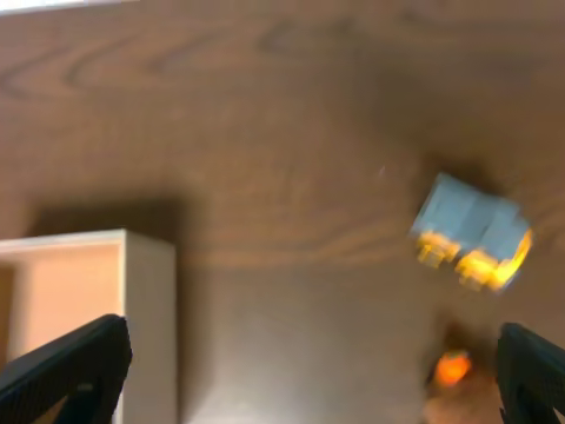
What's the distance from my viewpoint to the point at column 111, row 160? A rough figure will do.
It's roughly 44 centimetres from the lens.
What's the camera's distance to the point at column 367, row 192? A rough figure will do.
About 39 centimetres.
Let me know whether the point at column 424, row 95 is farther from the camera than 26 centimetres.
yes
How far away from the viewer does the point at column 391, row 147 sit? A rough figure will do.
Looks like 40 centimetres.
